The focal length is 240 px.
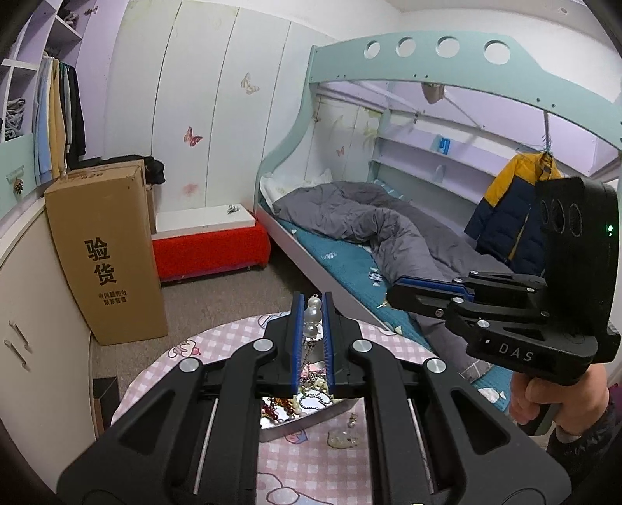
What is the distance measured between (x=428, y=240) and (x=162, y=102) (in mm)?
1766

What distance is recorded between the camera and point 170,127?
1163mm

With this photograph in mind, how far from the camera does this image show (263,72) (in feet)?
4.248

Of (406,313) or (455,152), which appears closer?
(406,313)

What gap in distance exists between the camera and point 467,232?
1.295 m

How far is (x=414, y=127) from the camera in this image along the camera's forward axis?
1805mm

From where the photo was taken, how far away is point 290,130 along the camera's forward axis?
1.619 meters

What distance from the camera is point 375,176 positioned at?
7.490 feet

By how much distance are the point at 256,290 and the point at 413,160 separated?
161.9 cm

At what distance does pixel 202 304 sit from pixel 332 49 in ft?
5.870

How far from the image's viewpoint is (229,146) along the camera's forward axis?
144.9 centimetres

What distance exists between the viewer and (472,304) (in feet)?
0.377

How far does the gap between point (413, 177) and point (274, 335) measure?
2.117 m

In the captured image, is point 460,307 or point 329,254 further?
point 329,254

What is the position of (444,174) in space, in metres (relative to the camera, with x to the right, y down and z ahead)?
(1.035, -0.514, 1.635)

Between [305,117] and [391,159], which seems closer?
[305,117]

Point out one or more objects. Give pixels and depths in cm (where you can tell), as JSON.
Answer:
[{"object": "bunk bed", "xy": [330, 279], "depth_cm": 109.0}, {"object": "pearl necklace", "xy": [311, 317]}, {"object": "metal tray", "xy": [311, 419], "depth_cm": 21.3}]

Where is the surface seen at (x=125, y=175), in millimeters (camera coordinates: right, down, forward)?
(-650, -223, 625)
